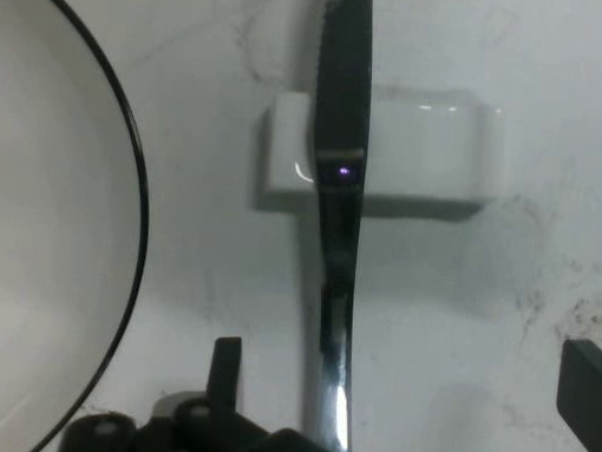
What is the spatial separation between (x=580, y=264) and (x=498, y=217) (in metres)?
0.03

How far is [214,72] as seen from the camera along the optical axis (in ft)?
0.76

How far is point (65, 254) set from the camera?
0.734 ft

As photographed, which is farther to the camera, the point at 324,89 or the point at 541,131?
the point at 541,131

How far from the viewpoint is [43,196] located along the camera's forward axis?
0.22m

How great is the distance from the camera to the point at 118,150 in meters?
0.22

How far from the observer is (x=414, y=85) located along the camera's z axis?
234mm

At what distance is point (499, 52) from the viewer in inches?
9.29

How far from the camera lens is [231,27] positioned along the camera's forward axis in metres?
0.23

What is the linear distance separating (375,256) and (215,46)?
86 millimetres

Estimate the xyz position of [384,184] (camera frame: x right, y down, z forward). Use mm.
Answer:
(25, -13, 219)

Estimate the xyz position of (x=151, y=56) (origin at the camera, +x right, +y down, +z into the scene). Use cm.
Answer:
(-4.8, -5.5, 23.1)

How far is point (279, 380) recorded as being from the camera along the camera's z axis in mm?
229

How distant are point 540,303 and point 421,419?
0.05m

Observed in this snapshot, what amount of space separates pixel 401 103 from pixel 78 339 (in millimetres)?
123

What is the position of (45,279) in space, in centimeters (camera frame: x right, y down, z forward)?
(-8.0, 1.7, 22.3)

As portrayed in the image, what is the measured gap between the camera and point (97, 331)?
21.4cm

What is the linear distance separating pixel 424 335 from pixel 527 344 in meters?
0.03

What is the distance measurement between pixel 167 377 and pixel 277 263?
5.1cm

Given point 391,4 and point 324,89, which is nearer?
point 324,89
